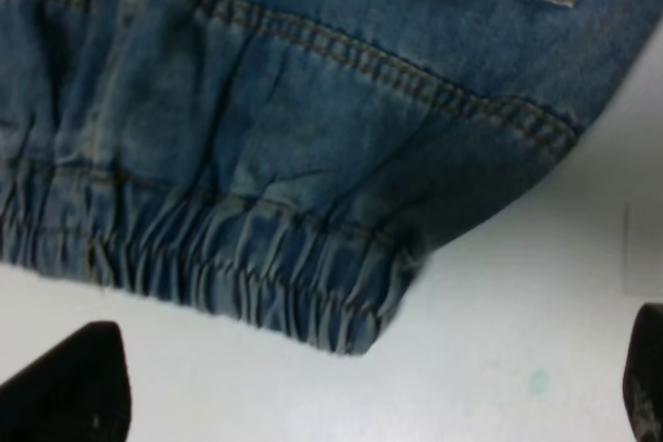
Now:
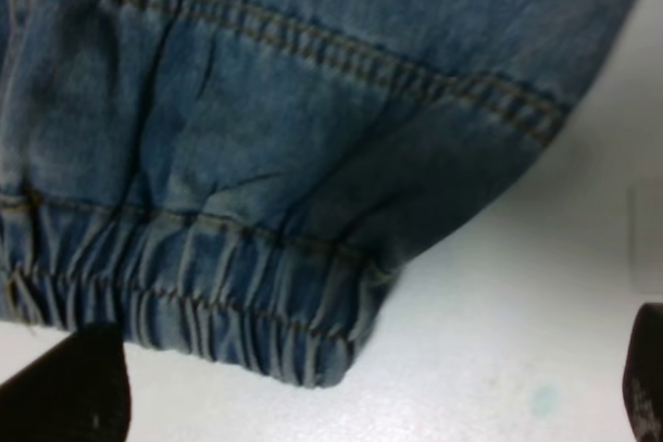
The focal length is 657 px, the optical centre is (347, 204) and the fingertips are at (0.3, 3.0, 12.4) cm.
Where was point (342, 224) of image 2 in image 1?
[381, 215]
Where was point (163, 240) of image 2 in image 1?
[226, 220]
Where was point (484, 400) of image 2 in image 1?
[486, 378]
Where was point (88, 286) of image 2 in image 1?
[157, 255]
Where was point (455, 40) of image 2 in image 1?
[491, 69]
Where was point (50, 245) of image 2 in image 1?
[129, 218]
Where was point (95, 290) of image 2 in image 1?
[162, 260]
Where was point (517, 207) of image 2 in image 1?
[528, 212]
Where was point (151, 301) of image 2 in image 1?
[210, 272]
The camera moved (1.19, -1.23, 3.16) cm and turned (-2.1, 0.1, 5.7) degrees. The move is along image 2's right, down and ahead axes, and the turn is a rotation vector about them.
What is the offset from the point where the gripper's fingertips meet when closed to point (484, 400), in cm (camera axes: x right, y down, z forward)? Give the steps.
Same point in image 1: (486, 378)
Lens distortion: small
Without the rotation = (486, 378) rotated by (2.1, -0.1, -5.7) degrees = (499, 338)
Shift in y = 338 - 400 = -62 px
Pixels from centre = 338 - 204 = 134 px
Depth = (focal length × move down - pixels from centre × move ahead) / shift = (657 × (-1.23) - 134 × 3.16) / (-62) = (-808.11 - 423.44) / (-62) = -1231.55 / (-62) = 19.9 cm
Right of the camera = (x - centre x) × depth / focal length = (484 - 347) × 19.9 / 657 = 4.1 cm
Down from the camera = (y - centre y) × depth / focal length = (400 - 204) × 19.9 / 657 = 5.9 cm
Offset = (right, down, depth) - fingertips = (4.1, 5.9, 19.9) - (0.3, 3.0, 12.4) = (3.8, 2.9, 7.5) cm
Is that point where the fingertips would close? no
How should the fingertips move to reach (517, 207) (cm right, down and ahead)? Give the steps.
Same point in image 1: (528, 212)
Lens distortion: small
Without the rotation = (528, 212) rotated by (2.1, -0.1, -5.7) degrees = (526, 170)
Shift in y = 170 - 207 = -37 px
Pixels from centre = 170 - 204 = -34 px
Depth = (focal length × move down - pixels from centre × move ahead) / shift = (657 × (-1.23) - (-34) × 3.16) / (-37) = (-808.11 - (-107.44)) / (-37) = -700.67 / (-37) = 18.9 cm
Right of the camera = (x - centre x) × depth / focal length = (517 - 347) × 18.9 / 657 = 4.9 cm
Down from the camera = (y - centre y) × depth / focal length = (207 - 204) × 18.9 / 657 = 0.1 cm
Offset = (right, down, depth) - fingertips = (4.9, 0.1, 18.9) - (0.3, 3.0, 12.4) = (4.6, -2.9, 6.5) cm
Is that point where the fingertips would close? no
